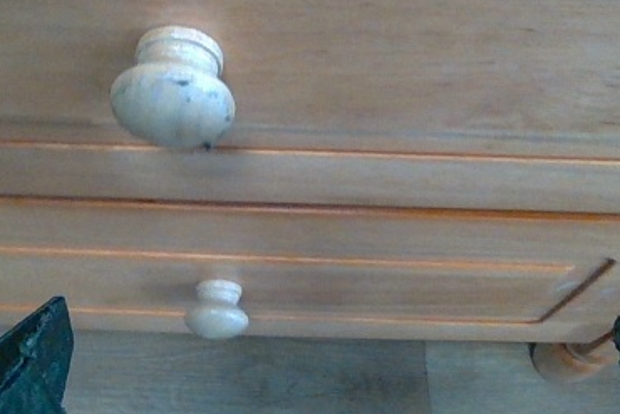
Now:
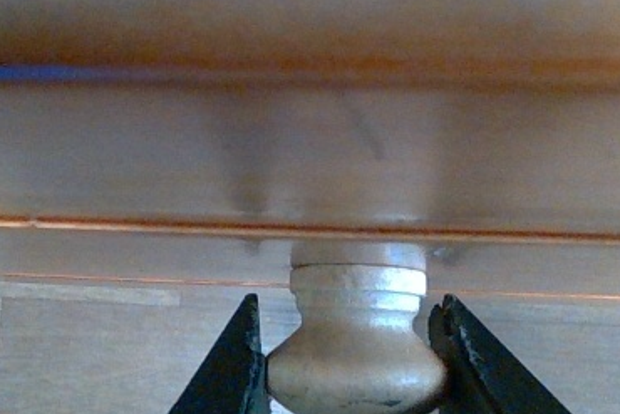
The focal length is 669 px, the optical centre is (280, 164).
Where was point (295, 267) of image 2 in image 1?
moved
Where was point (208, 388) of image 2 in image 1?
on the gripper
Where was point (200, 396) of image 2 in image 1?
on the gripper
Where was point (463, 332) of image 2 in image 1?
on the gripper
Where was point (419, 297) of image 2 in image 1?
moved
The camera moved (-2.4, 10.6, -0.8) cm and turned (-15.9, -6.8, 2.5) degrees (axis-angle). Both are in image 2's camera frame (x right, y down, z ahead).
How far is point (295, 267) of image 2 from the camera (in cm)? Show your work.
Same point in image 1: it moved, so can't triangulate
Estimated depth ~ 9.4 cm
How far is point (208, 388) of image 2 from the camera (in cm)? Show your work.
Same point in image 1: it moves with the camera, so can't triangulate
Estimated depth ~ 7.7 cm
